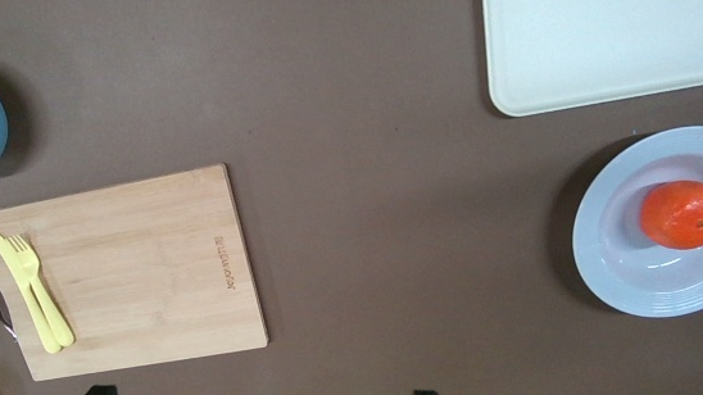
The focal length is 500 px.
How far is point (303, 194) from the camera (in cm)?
59.1
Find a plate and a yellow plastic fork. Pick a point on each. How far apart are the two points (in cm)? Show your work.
Plate: at (644, 278), depth ≈ 58.2 cm
Yellow plastic fork: at (26, 253), depth ≈ 61.2 cm
Gap across the image ≈ 74.6 cm
Depth gap = 61.2 - 58.2 = 3.0 cm
Straight-line distance = √(gap across the image² + depth gap²) = √(74.6² + 3.0²) = 74.7 cm
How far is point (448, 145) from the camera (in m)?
0.565
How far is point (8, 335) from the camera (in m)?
0.668
